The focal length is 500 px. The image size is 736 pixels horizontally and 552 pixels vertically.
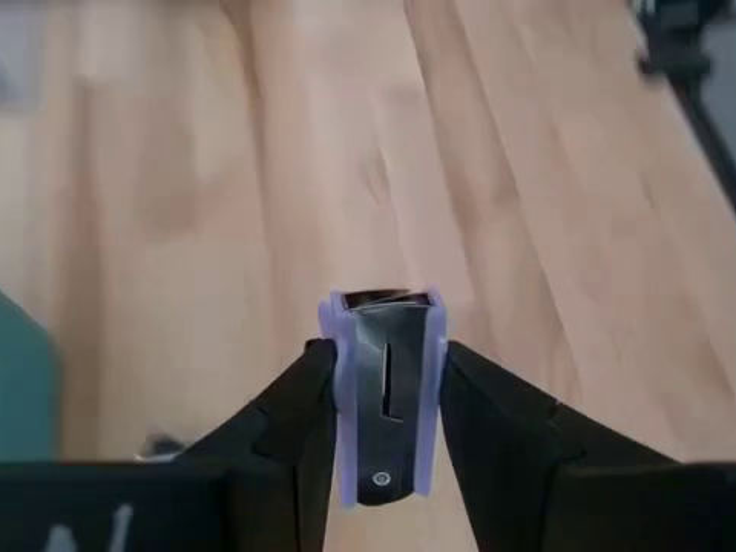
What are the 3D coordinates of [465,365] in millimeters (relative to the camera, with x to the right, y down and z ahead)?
(18, 17, 92)

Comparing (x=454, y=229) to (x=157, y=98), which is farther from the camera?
(x=157, y=98)

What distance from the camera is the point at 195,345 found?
31.5 cm

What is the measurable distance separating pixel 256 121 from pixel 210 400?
214 mm

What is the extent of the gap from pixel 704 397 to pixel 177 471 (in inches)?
14.33

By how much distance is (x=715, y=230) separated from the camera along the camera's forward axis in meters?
0.361

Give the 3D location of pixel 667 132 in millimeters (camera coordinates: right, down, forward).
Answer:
(232, -111, 393)

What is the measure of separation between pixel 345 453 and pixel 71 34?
0.467 m

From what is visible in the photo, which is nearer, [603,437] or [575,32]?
[603,437]

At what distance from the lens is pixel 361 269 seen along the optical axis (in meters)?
0.339

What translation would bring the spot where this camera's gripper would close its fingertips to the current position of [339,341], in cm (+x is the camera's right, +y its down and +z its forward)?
(-1.1, -0.7, -0.7)

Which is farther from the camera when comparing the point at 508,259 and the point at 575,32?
the point at 575,32

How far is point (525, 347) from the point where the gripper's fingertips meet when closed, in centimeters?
23.5

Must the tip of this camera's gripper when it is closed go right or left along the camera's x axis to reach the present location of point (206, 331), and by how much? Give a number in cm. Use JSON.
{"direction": "left", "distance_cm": 11.1}

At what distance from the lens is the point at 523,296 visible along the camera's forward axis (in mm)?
336

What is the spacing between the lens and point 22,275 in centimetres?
32.9

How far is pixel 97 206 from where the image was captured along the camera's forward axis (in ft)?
1.154

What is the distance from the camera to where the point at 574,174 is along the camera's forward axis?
375mm

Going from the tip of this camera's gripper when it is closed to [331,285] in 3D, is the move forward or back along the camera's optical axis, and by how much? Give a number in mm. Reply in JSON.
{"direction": "forward", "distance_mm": 224}

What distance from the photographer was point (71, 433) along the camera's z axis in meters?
0.290

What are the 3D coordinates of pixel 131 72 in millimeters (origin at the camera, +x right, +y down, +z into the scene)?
(-196, -168, 400)

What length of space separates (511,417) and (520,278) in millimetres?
283

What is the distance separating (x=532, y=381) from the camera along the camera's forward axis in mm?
315

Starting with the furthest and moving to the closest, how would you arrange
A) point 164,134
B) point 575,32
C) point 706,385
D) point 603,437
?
1. point 575,32
2. point 164,134
3. point 706,385
4. point 603,437

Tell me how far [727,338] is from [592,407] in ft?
0.348

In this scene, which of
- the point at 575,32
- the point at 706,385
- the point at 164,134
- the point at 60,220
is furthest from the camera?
the point at 575,32

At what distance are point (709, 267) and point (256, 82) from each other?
0.362 meters
